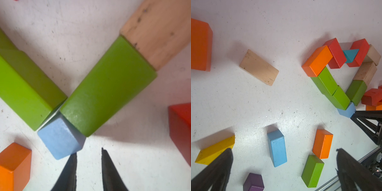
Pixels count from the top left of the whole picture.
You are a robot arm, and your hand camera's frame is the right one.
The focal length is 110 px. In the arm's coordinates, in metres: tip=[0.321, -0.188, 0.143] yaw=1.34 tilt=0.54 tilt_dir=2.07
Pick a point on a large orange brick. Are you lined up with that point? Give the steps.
Large orange brick: pixel (195, 44)
Spot straight below the gripper: (256, 113)
Error right in the picture ≈ -0.080 m
Error up in the picture ≈ 0.105 m
Picture right, in the arm's axes = (cos(yaw), sin(yaw)) = (cos(1.34), sin(1.34)) = (0.229, 0.973)
Picture up, in the arm's axes = (-sin(yaw), cos(yaw)) = (-0.973, 0.229)
Move = error right × picture right + error up × picture up = -0.080 × (0.229, 0.973) + 0.105 × (-0.973, 0.229) = (-0.120, -0.054) m
New position = tip + move = (0.321, -0.188) + (-0.120, -0.054) = (0.201, -0.242) m
Length of the move = √((-0.120)² + (-0.054)²) = 0.132 m
Lined up (within 0.02 m)? 0.132 ≥ 0.02, so no
